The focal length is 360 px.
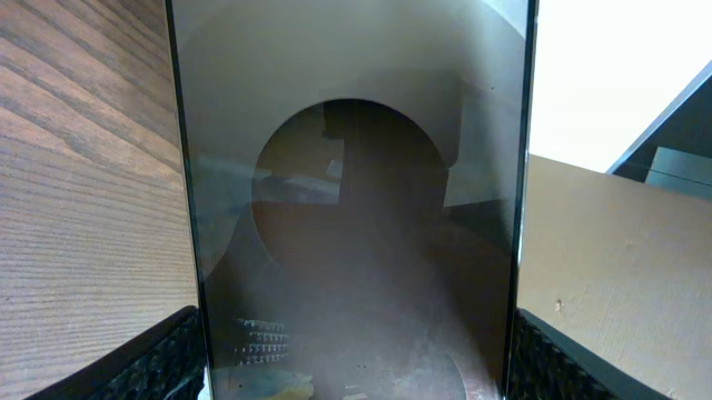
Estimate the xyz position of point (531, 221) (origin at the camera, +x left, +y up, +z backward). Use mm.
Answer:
(-381, -47, -795)

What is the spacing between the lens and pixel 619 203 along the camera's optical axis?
739 mm

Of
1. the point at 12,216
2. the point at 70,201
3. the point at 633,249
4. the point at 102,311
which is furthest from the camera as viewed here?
the point at 633,249

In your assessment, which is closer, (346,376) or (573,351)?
(573,351)

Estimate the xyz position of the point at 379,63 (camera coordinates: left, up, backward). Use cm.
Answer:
(-0.5, 3.1, -8.1)

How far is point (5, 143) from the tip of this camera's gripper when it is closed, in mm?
210

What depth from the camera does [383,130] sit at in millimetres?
84

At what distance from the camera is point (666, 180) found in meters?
0.720

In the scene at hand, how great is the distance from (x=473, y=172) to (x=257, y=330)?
0.067 metres

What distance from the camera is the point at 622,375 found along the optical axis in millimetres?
62

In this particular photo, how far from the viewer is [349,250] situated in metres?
0.089

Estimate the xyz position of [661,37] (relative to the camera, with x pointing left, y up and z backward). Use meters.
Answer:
(-0.339, 0.183, -0.401)

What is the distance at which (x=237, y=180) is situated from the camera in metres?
0.085

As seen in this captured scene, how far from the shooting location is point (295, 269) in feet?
0.294

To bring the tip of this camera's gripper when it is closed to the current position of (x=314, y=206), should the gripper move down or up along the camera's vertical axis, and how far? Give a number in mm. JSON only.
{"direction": "up", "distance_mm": 32}

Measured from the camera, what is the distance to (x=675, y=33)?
38.9cm

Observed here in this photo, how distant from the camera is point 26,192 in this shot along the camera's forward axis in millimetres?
199

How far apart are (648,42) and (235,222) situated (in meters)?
0.526

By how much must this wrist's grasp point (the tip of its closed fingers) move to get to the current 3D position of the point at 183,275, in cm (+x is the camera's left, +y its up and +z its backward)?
(15.6, -3.3, -22.6)

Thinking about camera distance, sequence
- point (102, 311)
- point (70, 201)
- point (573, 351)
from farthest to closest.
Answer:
point (102, 311)
point (70, 201)
point (573, 351)

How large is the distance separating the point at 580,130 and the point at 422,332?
70.3 cm

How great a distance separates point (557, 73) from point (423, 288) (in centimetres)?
56.7

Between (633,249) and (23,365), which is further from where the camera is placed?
(633,249)

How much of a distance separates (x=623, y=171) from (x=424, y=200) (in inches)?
33.58

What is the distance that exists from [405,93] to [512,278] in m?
0.052

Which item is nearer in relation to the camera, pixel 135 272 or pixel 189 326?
pixel 189 326

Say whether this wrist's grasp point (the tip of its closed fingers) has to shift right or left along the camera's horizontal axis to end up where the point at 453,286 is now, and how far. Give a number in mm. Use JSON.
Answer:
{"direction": "right", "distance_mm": 25}
